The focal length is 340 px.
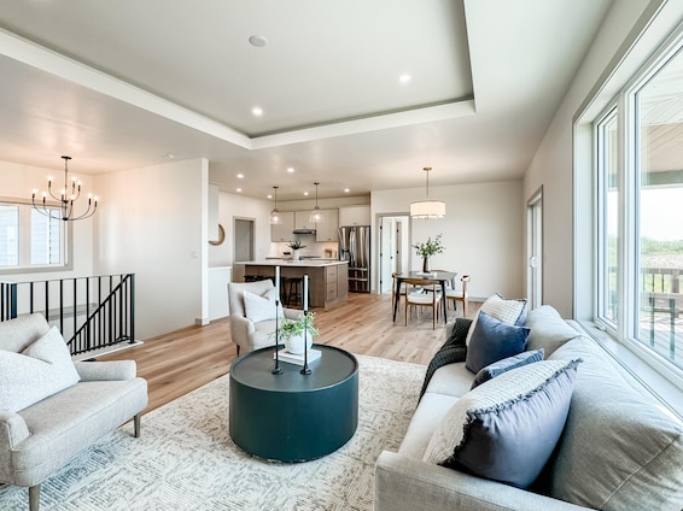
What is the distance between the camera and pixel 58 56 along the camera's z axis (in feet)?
8.58

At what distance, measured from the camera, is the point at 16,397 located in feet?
5.69

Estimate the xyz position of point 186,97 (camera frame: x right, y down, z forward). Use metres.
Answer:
(-1.65, -1.69, 3.49)

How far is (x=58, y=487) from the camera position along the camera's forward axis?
5.81ft

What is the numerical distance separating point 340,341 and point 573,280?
276 centimetres

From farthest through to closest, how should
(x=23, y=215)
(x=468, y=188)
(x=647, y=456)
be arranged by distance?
(x=468, y=188), (x=23, y=215), (x=647, y=456)

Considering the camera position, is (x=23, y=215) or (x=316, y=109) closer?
(x=316, y=109)

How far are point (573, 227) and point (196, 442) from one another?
328cm

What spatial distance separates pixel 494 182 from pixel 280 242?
243 inches

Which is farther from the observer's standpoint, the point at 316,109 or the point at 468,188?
the point at 468,188

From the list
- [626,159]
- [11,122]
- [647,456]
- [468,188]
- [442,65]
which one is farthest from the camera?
[468,188]

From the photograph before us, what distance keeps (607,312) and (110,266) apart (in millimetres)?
7371

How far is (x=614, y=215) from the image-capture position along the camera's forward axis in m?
2.42

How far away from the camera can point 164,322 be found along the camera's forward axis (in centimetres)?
570

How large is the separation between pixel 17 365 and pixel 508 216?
8095 millimetres

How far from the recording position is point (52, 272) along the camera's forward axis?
6.00 meters

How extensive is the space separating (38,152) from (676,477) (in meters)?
6.95

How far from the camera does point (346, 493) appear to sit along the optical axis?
5.90ft

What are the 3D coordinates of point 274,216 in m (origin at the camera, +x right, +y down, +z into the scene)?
(-1.74, -1.02, 8.64)

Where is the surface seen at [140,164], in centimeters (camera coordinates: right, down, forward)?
(-345, -157, 563)

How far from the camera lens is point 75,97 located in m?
3.00

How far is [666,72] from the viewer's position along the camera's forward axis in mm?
1746

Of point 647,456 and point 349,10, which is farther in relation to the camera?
point 349,10
